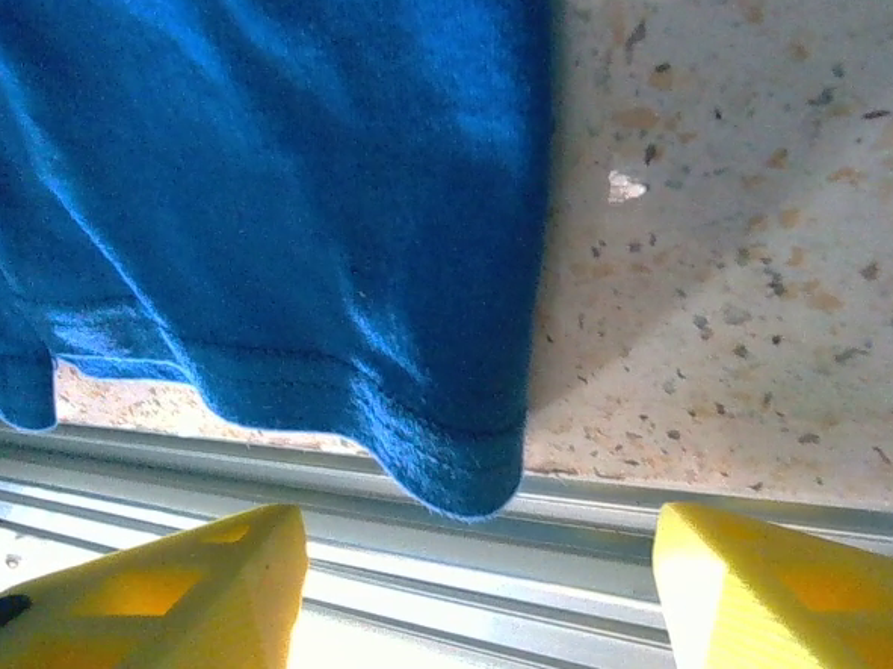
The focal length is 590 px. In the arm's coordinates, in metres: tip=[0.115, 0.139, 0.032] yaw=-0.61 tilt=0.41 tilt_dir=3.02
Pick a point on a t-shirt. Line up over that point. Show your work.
T-shirt: at (454, 473)
Going straight down, the gripper lands at: (503, 475)
Offset right in the picture ≈ -0.007 m
Offset up in the picture ≈ 0.000 m
Picture right, in the arm's axes = (cos(yaw), sin(yaw)) = (cos(-0.61), sin(-0.61)) = (0.820, -0.573)
Picture up, in the arm's axes = (-sin(yaw), cos(yaw)) = (0.573, 0.820)
Move = offset right × picture right + offset up × picture up = -0.007 × (0.820, -0.573) + 0.000 × (0.573, 0.820) = (-0.006, 0.004) m
Goal = tip + move = (0.115, 0.139) + (-0.006, 0.004) = (0.109, 0.143) m
Distance to move = √((-0.006)² + 0.004²) = 0.007 m
Already lined up (within 0.02 m)? 0.007 < 0.02, so yes
